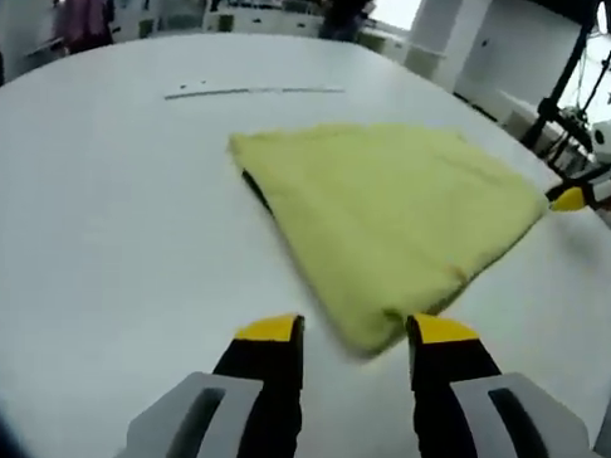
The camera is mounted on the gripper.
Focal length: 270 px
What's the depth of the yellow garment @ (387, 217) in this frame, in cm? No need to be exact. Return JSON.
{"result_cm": 20}

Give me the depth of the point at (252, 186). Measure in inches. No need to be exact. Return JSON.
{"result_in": 8}

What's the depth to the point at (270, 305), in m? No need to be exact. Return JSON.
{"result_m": 0.15}

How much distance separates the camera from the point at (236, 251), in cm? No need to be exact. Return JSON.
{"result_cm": 17}

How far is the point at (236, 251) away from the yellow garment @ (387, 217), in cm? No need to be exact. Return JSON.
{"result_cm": 11}

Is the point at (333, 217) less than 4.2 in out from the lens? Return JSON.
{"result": false}

